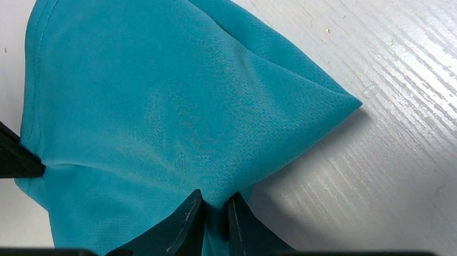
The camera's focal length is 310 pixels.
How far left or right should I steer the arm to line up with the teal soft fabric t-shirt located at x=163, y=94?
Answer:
Should be 1.1 inches to the left.
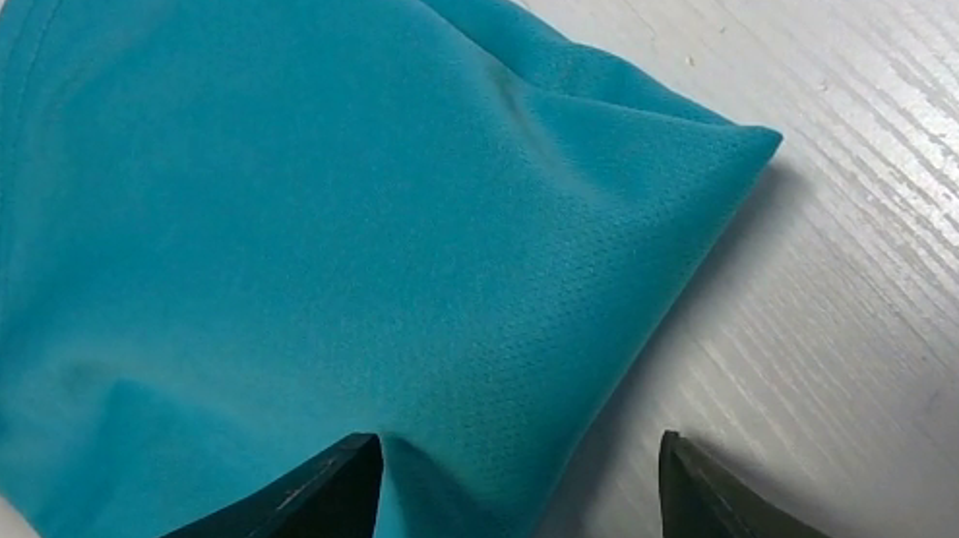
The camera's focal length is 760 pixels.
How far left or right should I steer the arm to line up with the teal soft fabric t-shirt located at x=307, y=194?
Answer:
Should be 1.9 inches to the left.
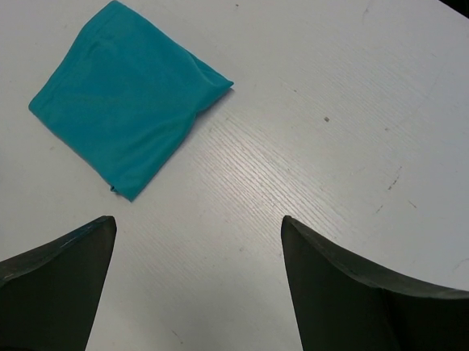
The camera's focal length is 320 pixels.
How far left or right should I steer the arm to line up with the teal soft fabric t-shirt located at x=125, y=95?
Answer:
Should be 4.2 inches to the left.
